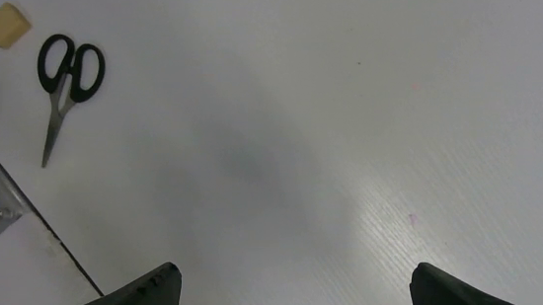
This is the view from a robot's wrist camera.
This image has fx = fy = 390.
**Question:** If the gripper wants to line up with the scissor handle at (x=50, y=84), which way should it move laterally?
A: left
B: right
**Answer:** A: left

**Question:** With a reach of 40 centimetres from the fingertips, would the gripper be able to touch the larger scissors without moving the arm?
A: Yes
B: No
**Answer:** A: Yes

